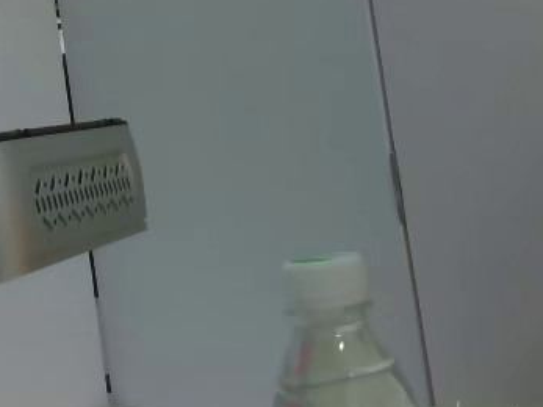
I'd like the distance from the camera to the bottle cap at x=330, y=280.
0.351 meters
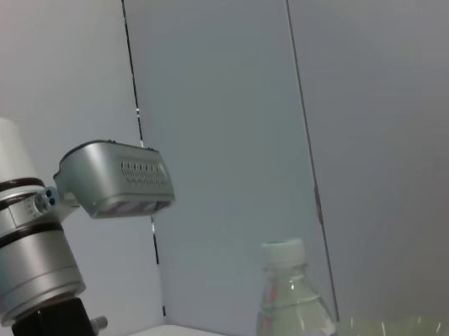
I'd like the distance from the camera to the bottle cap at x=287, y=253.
0.366 meters
